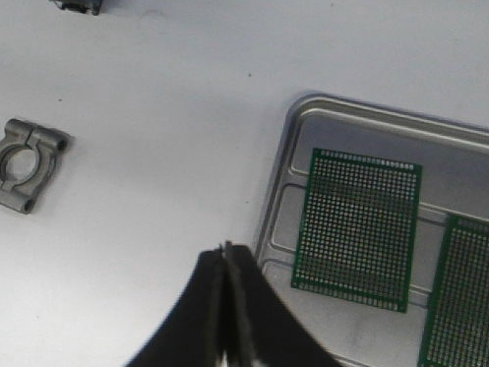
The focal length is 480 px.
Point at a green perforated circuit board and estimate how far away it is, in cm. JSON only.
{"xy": [358, 225], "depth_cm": 26.7}
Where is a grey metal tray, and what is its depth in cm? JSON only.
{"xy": [478, 171], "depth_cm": 26.8}
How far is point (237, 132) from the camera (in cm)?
29.7
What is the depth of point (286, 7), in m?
0.317
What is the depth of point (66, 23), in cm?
33.5
